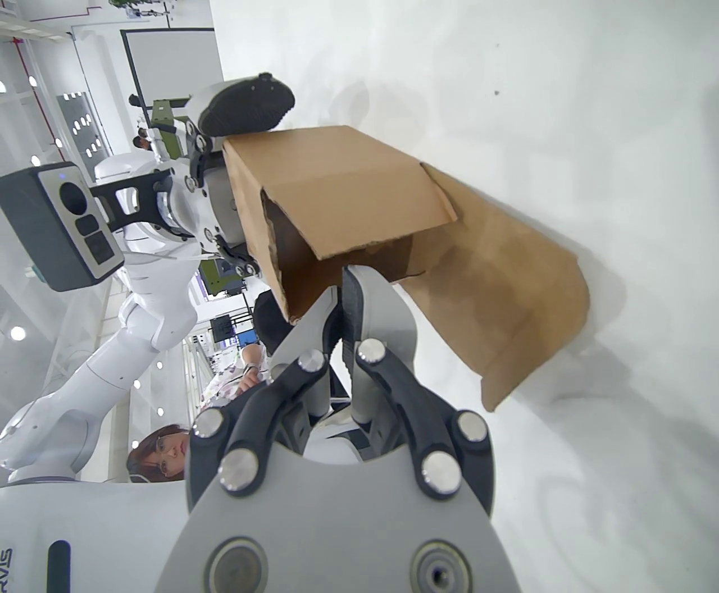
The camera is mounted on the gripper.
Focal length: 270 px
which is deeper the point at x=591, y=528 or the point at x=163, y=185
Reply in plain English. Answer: Farther: the point at x=163, y=185
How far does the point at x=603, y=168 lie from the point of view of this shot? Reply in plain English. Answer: I'd estimate 6.7 cm.
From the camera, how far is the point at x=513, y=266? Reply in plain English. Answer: The depth is 10.0 cm.
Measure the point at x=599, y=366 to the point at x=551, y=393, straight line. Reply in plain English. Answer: ~2.5 cm
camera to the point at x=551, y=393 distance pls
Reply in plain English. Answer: It's about 10.1 cm away.
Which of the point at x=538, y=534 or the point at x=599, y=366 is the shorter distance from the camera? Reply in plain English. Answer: The point at x=599, y=366 sits closer.
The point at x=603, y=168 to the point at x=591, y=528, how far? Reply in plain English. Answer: I'd say 14.4 cm.
